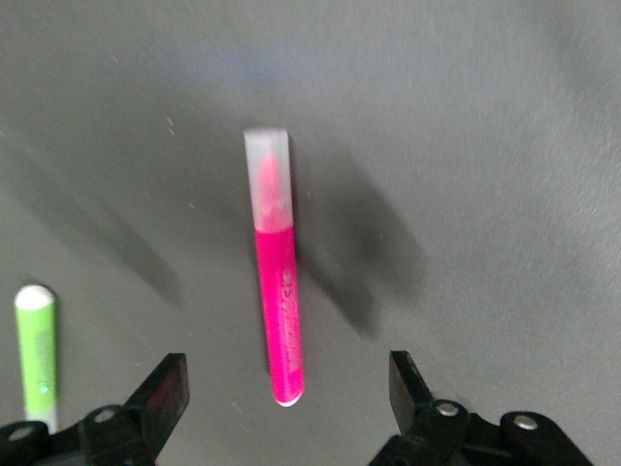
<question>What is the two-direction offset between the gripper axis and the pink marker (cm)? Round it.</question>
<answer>I'd say 1 centimeter to the left and 4 centimeters up.</answer>
